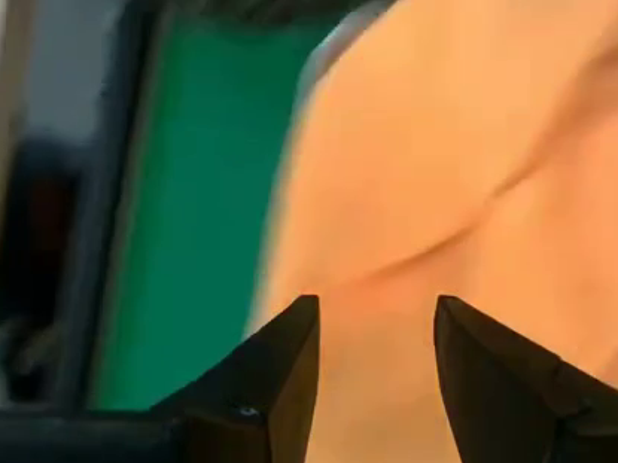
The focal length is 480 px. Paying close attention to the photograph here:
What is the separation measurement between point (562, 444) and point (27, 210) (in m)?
0.376

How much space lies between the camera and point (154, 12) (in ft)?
1.090

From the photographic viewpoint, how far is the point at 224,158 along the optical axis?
0.999ft

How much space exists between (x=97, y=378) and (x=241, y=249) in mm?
129

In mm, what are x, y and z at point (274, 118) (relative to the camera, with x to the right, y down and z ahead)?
(-21, -69, 297)

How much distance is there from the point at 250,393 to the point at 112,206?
0.282 meters

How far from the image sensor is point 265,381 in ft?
0.219

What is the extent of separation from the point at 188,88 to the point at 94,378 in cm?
19.8

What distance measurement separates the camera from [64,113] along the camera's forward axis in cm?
34.1

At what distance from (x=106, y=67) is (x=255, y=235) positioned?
0.521ft

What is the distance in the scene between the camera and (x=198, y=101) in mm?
315

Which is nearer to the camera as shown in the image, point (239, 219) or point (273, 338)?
point (273, 338)

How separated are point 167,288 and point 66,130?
13.7 cm

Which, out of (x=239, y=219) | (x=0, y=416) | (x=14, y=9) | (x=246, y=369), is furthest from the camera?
(x=14, y=9)

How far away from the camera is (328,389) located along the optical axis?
0.185 meters

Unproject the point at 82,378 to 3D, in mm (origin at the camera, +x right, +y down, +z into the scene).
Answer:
(-144, 94, 307)

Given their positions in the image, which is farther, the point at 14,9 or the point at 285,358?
the point at 14,9

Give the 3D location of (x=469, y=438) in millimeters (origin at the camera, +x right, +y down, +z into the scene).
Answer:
(28, 37, 84)

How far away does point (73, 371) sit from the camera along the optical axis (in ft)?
1.004

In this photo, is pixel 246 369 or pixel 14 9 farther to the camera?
pixel 14 9

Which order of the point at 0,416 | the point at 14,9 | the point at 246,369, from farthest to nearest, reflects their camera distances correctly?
the point at 14,9, the point at 246,369, the point at 0,416

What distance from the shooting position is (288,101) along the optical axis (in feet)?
0.969

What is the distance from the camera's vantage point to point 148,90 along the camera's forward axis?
329 mm
